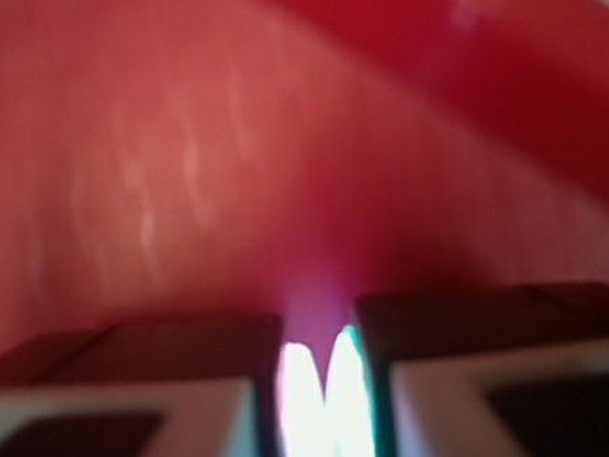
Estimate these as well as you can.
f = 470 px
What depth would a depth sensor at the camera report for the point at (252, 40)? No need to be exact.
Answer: Looks like 64 millimetres.
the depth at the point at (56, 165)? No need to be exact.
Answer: Around 65 millimetres.
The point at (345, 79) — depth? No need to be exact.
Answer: It's about 65 millimetres away.
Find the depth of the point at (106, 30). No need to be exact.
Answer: The point at (106, 30) sits about 63 millimetres away.
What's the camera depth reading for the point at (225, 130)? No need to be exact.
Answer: I'd estimate 65 millimetres.
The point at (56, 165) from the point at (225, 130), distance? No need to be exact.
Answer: roughly 24 millimetres
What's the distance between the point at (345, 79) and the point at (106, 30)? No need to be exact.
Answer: It's about 34 millimetres.
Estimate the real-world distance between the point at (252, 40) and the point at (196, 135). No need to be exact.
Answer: Just about 16 millimetres.
